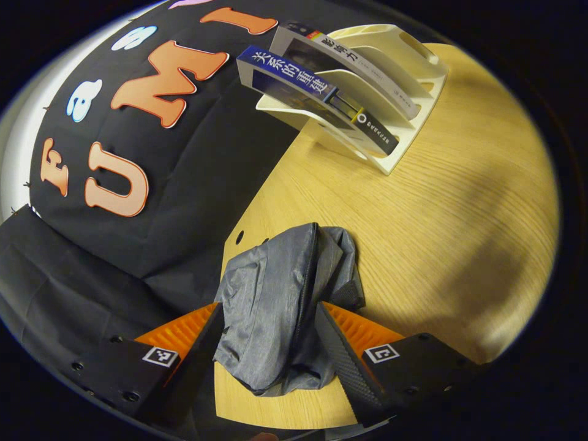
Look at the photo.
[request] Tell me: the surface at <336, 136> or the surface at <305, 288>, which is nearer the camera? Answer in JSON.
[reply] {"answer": "surface at <305, 288>"}
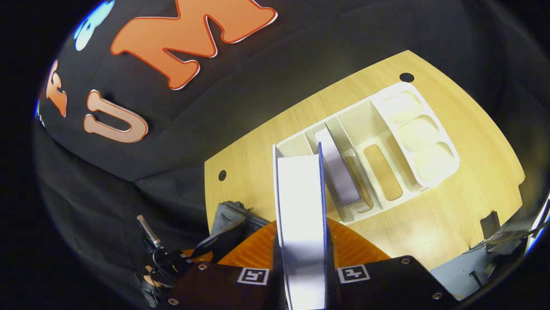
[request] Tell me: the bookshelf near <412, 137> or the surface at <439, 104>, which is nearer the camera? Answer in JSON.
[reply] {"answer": "bookshelf near <412, 137>"}
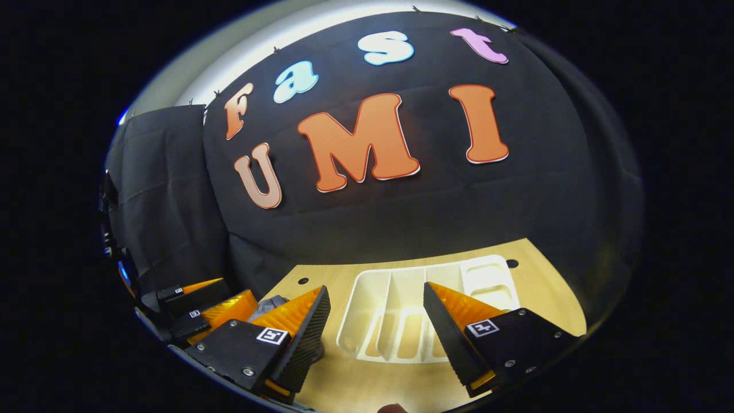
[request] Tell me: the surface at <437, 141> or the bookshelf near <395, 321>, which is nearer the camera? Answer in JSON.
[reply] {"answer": "bookshelf near <395, 321>"}
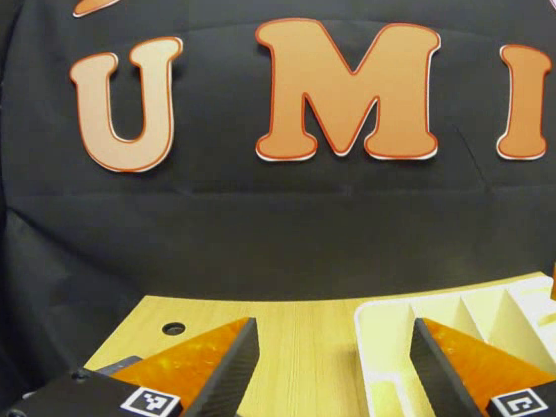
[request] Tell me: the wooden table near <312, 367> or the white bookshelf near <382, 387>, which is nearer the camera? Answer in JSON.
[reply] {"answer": "white bookshelf"}
